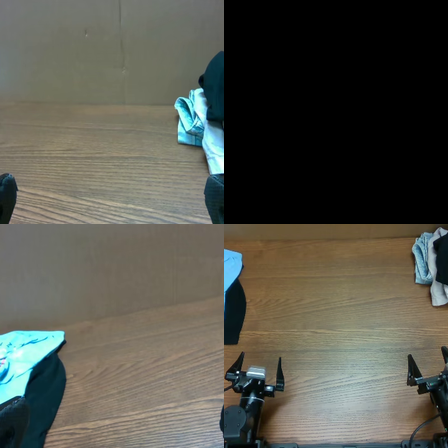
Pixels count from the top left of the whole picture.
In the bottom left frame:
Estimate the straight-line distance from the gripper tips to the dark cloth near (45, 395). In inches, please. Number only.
11.8
